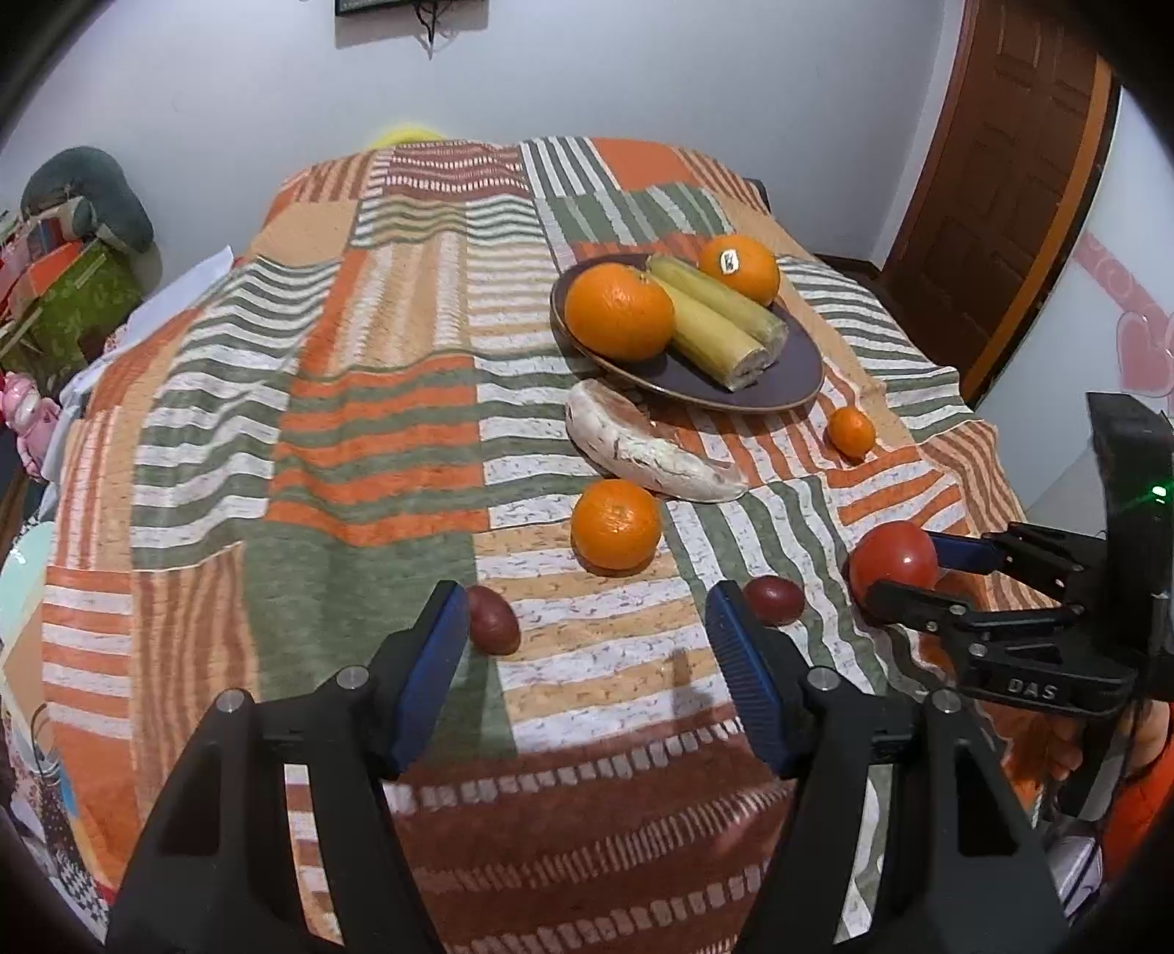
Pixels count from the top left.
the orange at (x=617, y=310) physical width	6 centimeters
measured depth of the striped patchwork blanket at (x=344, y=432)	21 centimeters
